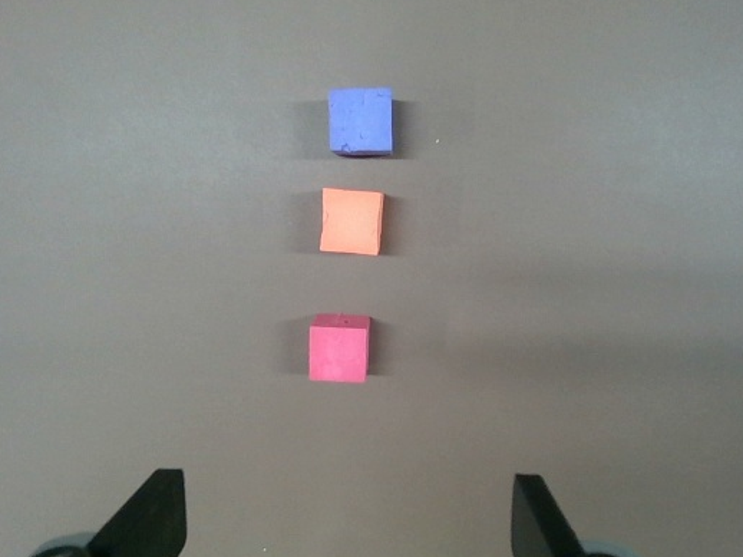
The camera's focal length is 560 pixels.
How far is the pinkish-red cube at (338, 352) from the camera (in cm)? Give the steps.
Physical size ~ 7.6 cm
Edges: (337, 380), (340, 313)
Apparent size = sqrt((340 - 337)**2 + (380 - 313)**2) = 67 px
Distance from the camera = focal length * physical size / apparent size = 560 * 7.6 / 67 = 63.5 cm
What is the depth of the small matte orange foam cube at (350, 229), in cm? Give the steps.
Physical size ~ 6.0 cm
Edges: (349, 252), (353, 192)
Apparent size = sqrt((353 - 349)**2 + (252 - 192)**2) = 60 px
Distance from the camera = focal length * physical size / apparent size = 560 * 6.0 / 60 = 56.0 cm
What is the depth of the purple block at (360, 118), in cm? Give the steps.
Physical size ~ 6.3 cm
Edges: (360, 88), (360, 155)
Apparent size = 155 - 88 = 67 px
Distance from the camera = focal length * physical size / apparent size = 560 * 6.3 / 67 = 52.7 cm
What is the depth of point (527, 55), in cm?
58.1
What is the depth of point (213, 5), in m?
0.578
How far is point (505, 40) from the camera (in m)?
0.579
